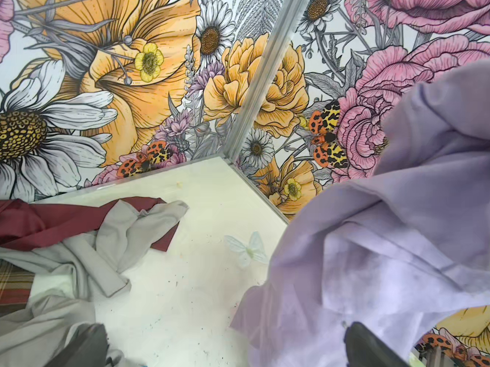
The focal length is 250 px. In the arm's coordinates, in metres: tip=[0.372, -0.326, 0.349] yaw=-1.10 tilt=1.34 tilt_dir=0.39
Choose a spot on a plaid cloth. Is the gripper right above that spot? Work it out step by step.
Plaid cloth: pixel (5, 281)
Spot straight below the gripper: below the image
Gap right in the image ≈ -0.221 m
Gap up in the image ≈ 0.164 m
Image right, in the arm's axes = (cos(yaw), sin(yaw)) = (cos(-1.10), sin(-1.10)) = (0.454, -0.891)
Image up, in the arm's axes = (-sin(yaw), cos(yaw)) = (0.891, 0.454)
Move = gap right · image right + gap up · image up = -0.221 · (0.454, -0.891) + 0.164 · (0.891, 0.454) = (0.046, 0.271) m
Target = tip + move = (0.372, -0.326) + (0.046, 0.271) = (0.418, -0.055) m
Length of the move = √(0.046² + 0.271²) = 0.275 m
Lined up (within 0.02 m)? 0.275 ≥ 0.02, so no
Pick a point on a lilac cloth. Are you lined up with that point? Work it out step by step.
Lilac cloth: pixel (463, 176)
Spot straight below the gripper: below the image
Gap right in the image ≈ 0.132 m
Gap up in the image ≈ 0.080 m
Image right, in the arm's axes = (cos(yaw), sin(yaw)) = (cos(-1.10), sin(-1.10)) = (0.454, -0.891)
Image up, in the arm's axes = (-sin(yaw), cos(yaw)) = (0.891, 0.454)
Move = gap right · image right + gap up · image up = 0.132 · (0.454, -0.891) + 0.080 · (0.891, 0.454) = (0.131, -0.081) m
Target = tip + move = (0.372, -0.326) + (0.131, -0.081) = (0.503, -0.407) m
Length of the move = √(0.131² + (-0.081)²) = 0.154 m
Lined up (within 0.02 m)? 0.154 ≥ 0.02, so no
